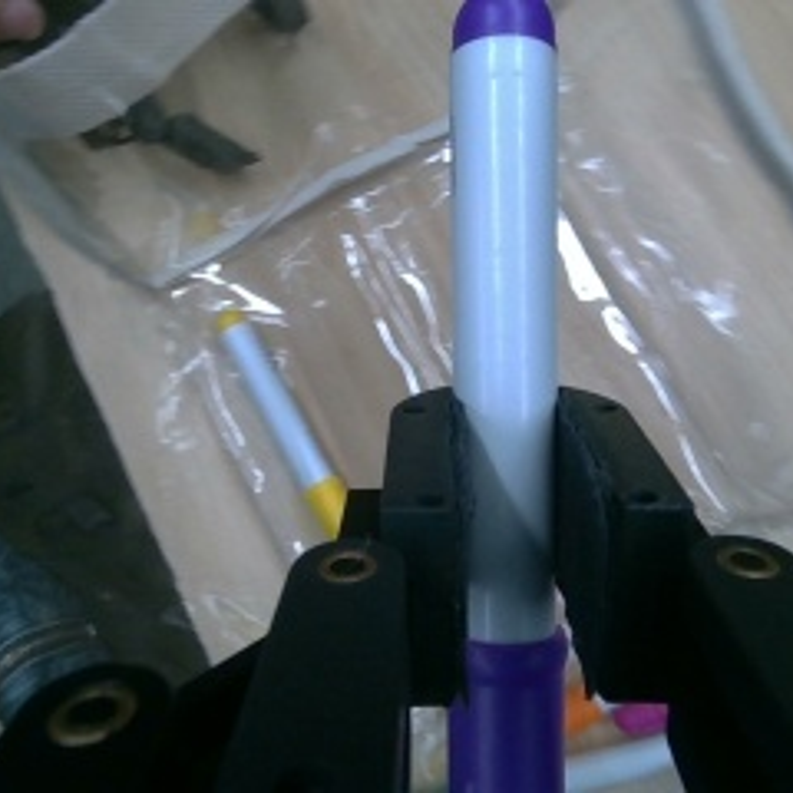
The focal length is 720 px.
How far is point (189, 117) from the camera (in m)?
0.325
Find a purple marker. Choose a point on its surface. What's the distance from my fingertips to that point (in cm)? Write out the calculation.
Where the fingertips would meet: at (498, 438), depth ≈ 11.2 cm
Purple marker: at (507, 718), depth ≈ 10.0 cm
Forward = object depth − fingertip depth = 10.0 − 11.2 = -1.2 cm
Right of the fingertips ≈ 0.0 cm
Down from the fingertips ≈ 3.9 cm
Straight-line distance = √(forward² + right² + down²) = √((-1.2)² + 0.0² + 3.9²) = 4.1 cm
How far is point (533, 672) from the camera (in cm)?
10.1
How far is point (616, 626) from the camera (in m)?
0.078
